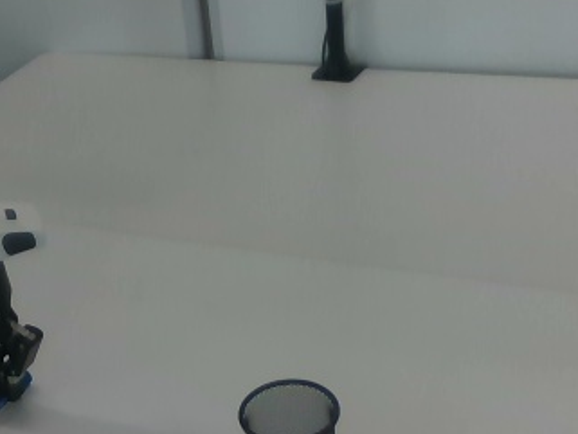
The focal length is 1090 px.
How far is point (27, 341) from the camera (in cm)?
111.2
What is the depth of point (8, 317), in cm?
112.1
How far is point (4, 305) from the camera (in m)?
1.11
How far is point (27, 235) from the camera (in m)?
1.07
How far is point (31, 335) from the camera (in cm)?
111.8
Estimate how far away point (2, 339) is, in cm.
112.8
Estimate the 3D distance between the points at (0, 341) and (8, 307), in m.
0.04
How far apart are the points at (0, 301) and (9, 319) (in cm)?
2.6
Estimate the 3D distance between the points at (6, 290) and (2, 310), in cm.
2.0
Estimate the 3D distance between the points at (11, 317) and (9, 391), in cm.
9.7
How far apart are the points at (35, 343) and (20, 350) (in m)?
0.02
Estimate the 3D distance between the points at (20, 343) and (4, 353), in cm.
4.4
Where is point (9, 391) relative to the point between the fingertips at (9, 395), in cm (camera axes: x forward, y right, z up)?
-2.3, 0.4, 0.6
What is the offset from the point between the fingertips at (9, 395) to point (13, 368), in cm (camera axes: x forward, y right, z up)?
-5.5, 1.3, 3.3
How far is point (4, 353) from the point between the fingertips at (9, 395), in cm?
7.1
